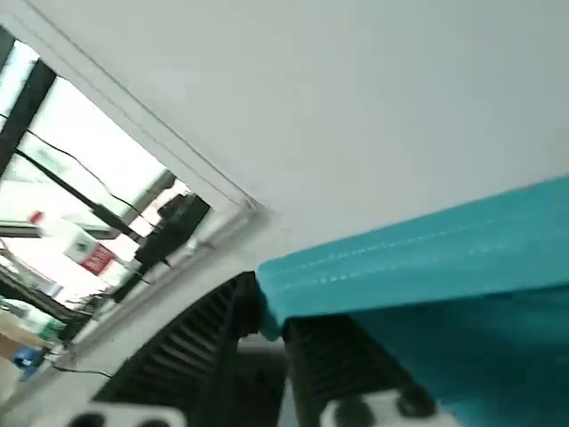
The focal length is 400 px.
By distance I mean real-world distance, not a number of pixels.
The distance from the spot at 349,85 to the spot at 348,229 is 0.228 m.
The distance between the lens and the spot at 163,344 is 0.096 m.
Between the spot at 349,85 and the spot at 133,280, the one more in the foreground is the spot at 349,85.
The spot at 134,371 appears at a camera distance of 0.087 m.
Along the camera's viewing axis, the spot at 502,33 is 0.467 m out.
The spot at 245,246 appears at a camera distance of 0.703 m.
